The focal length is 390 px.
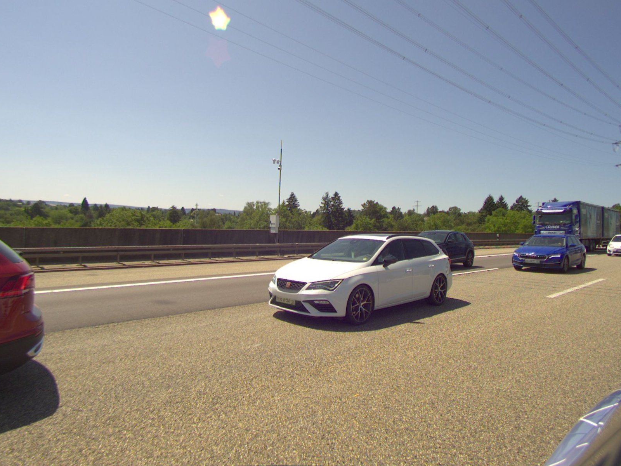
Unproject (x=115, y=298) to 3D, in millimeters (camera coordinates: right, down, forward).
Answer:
(-4096, 1322, 7800)

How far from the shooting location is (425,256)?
783 cm

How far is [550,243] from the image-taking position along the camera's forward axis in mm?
16175

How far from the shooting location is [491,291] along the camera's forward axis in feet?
32.7

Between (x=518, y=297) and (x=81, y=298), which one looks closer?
(x=81, y=298)

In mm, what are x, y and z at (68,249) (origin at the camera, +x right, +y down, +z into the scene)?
(-8414, 562, 12824)

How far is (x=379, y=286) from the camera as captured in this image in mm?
6580

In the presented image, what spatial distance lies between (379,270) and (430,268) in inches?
65.7

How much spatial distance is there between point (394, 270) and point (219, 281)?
5.54m

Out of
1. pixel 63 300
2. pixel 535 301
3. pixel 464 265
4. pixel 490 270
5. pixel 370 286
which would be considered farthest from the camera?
pixel 464 265

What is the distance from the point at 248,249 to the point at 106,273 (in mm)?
7067

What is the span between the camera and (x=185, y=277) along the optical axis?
11492 millimetres

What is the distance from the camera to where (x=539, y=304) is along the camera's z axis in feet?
27.3

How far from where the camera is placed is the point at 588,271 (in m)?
15.6

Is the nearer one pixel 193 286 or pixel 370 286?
pixel 370 286

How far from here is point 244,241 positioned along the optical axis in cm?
1945

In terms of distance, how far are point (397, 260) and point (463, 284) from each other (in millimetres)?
5429

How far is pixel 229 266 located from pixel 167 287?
5607 mm

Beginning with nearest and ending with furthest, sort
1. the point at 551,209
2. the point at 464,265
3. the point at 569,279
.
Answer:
the point at 569,279 → the point at 464,265 → the point at 551,209

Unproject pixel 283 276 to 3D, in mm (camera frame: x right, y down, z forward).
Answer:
(-476, 704, 6518)

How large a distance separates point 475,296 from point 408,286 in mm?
2813

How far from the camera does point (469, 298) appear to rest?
349 inches

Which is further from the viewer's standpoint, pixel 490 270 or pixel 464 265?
pixel 464 265
